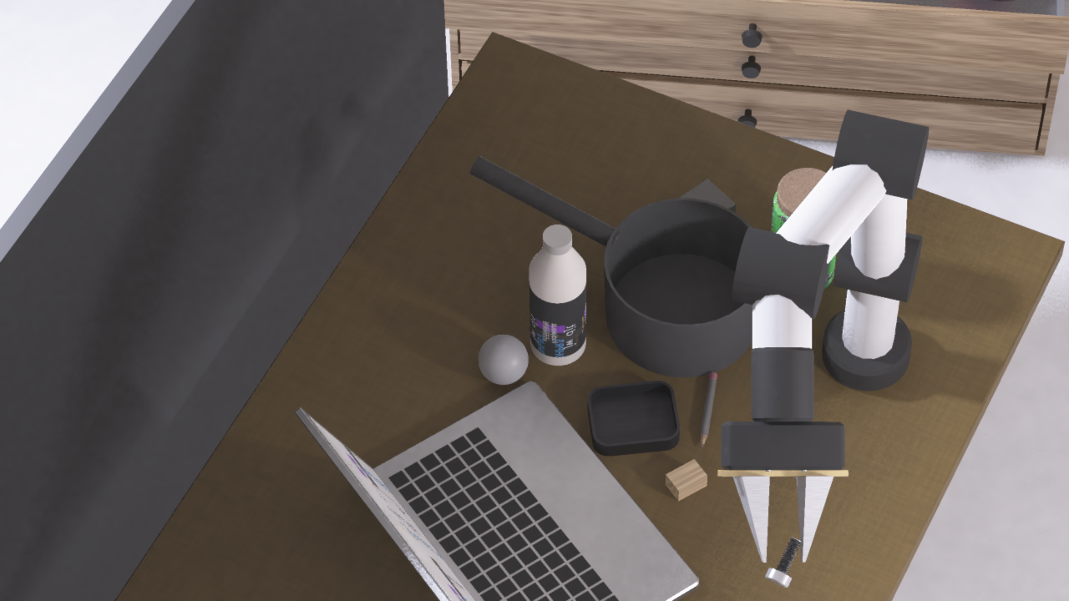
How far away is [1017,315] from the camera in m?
3.35

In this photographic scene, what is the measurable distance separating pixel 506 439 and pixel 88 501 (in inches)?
17.09

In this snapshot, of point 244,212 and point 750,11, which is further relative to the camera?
point 750,11

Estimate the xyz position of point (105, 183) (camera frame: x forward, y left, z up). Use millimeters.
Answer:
(2933, 403, 110)

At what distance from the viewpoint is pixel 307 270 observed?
352.0cm

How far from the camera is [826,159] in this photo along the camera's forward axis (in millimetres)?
3479

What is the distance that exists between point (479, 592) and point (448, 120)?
0.63 meters

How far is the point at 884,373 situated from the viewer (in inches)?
128.60

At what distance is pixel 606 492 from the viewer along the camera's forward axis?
3.21m

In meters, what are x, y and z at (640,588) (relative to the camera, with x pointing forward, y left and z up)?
(3.136, -0.106, -0.290)

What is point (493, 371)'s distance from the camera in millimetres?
3267

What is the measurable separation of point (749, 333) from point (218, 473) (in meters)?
0.58

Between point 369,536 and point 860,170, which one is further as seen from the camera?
point 369,536

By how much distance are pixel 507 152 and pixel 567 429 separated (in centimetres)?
38.8

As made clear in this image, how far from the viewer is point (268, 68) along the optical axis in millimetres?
3199

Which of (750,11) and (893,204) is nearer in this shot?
(893,204)

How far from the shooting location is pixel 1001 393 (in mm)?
4244
